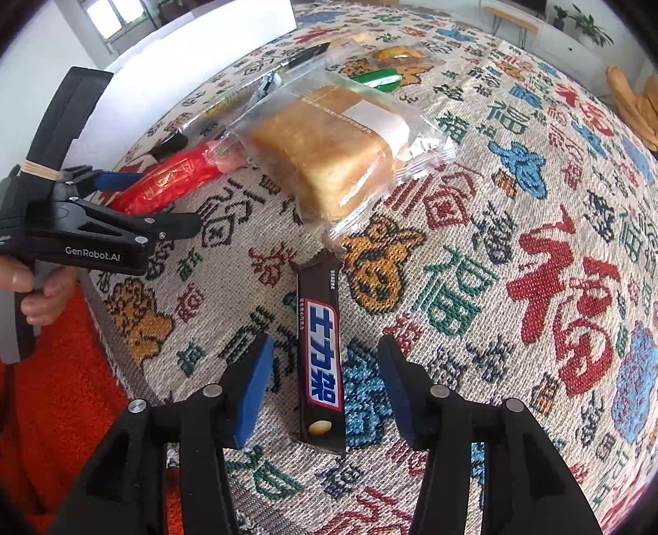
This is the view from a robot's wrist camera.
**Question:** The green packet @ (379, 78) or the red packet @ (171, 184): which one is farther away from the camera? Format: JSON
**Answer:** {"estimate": "green packet"}

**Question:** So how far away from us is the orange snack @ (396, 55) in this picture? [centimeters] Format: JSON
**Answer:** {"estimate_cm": 21.0}

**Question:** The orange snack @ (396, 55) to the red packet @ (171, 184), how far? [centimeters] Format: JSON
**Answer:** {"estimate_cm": 25.7}

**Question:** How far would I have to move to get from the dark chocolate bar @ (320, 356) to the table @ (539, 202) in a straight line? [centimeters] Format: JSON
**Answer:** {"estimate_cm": 18.3}

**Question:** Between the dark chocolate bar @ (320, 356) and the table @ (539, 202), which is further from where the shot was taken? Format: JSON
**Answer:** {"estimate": "table"}

